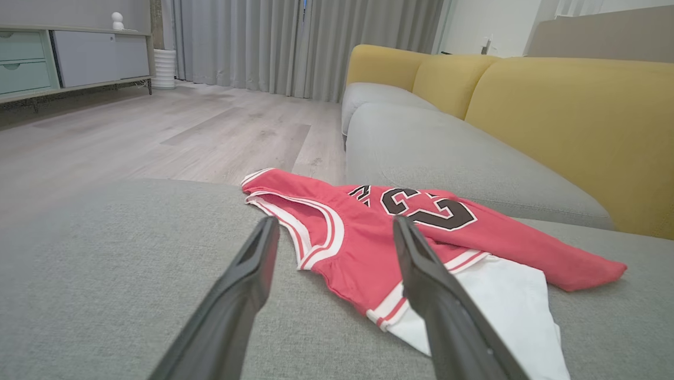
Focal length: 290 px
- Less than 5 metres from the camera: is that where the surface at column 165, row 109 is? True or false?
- True.
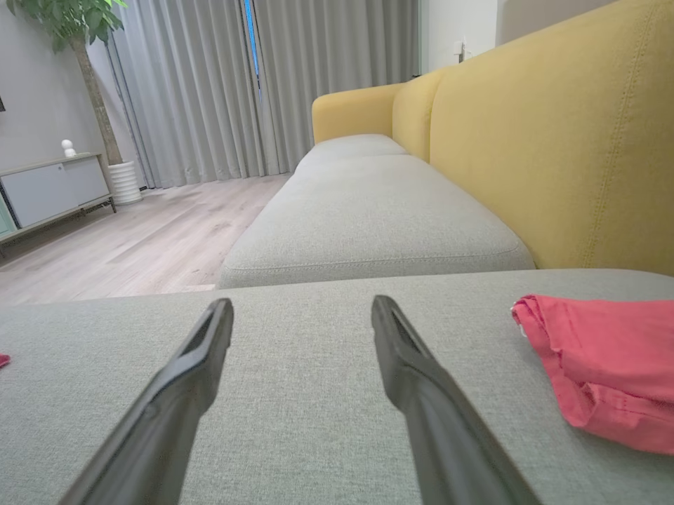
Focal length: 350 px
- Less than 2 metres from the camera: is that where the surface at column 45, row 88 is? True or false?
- False.
